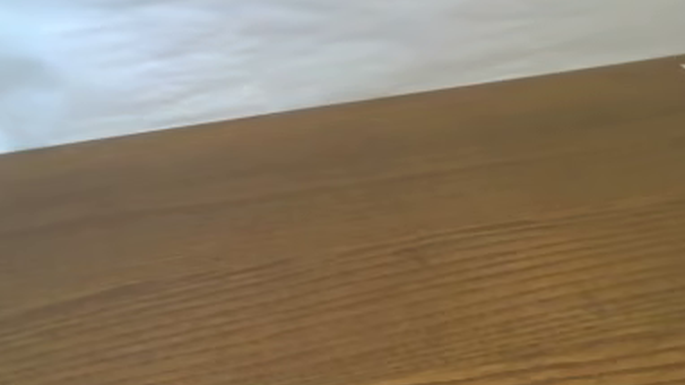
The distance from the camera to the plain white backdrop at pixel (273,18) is 583mm.
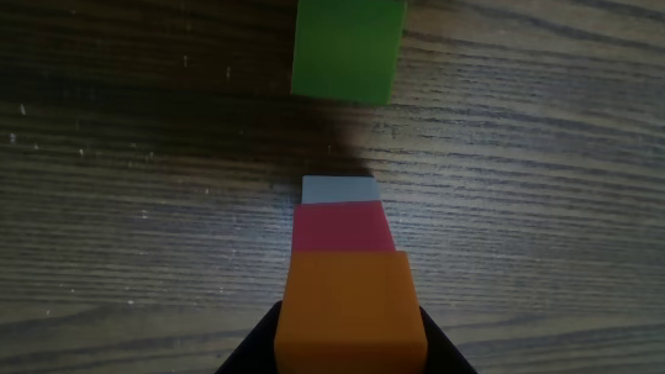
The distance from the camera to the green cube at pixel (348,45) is 98mm.
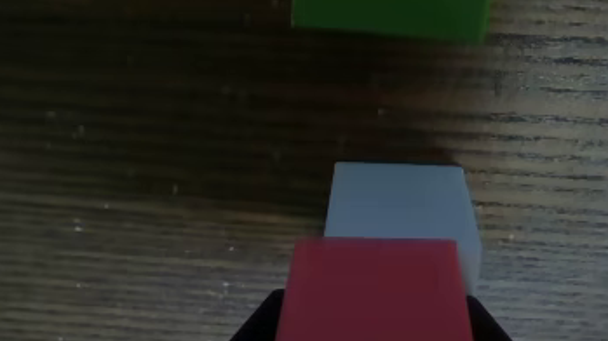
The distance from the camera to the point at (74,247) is 133mm.
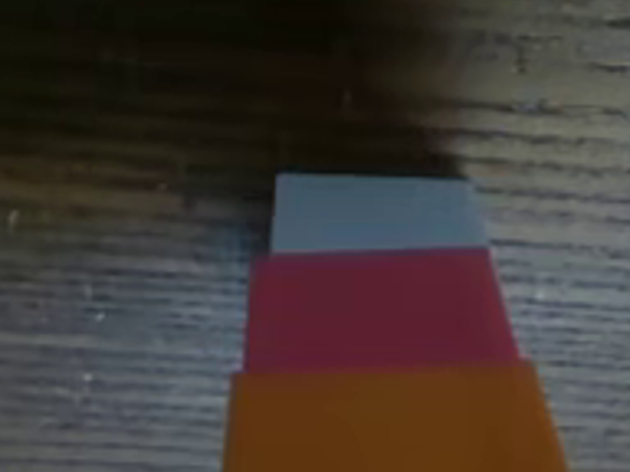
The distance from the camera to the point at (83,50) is 130mm.
